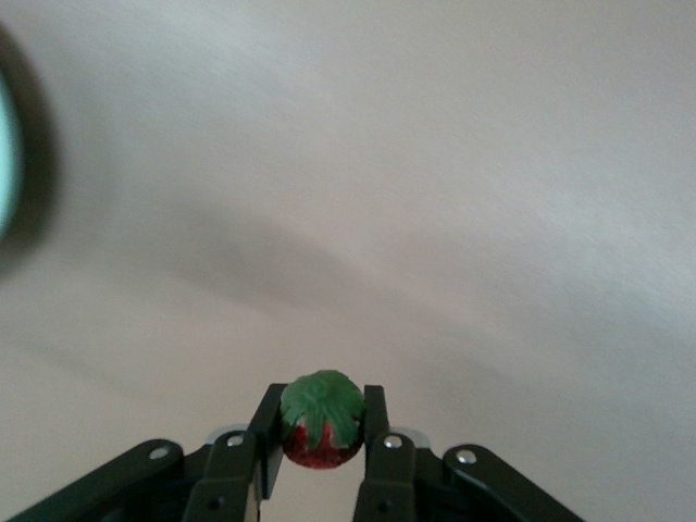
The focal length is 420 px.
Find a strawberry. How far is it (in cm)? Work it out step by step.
Location: (322, 405)
Opposite edges: (322, 371), (322, 468)
Size in pixels = 468 − 371 = 97 px
Physical size ≈ 2.9 cm
Depth = focal length × physical size / size in pixels = 420 × 2.9 / 97 = 12.6 cm
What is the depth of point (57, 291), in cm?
27.7
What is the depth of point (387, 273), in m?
0.26
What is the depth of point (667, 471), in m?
0.27
